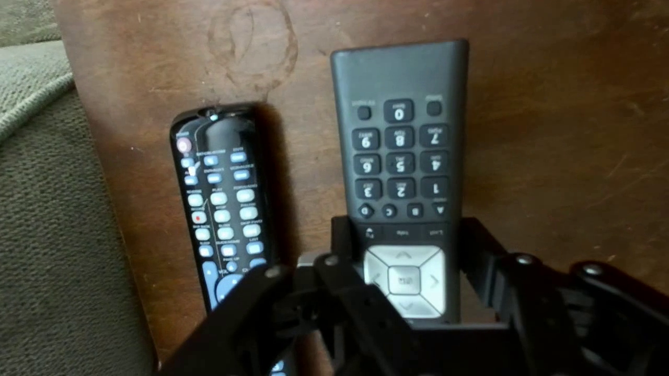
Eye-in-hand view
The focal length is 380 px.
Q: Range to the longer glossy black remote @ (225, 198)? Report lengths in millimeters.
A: 208 millimeters.
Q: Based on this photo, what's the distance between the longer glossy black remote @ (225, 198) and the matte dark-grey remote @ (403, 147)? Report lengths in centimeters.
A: It comes to 10.8 centimeters.
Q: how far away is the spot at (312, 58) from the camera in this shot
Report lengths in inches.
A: Estimated at 8.3 inches.
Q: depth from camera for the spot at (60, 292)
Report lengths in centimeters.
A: 21.9 centimeters.
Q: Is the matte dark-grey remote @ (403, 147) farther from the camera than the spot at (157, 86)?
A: no
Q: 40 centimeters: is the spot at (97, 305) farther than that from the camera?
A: no
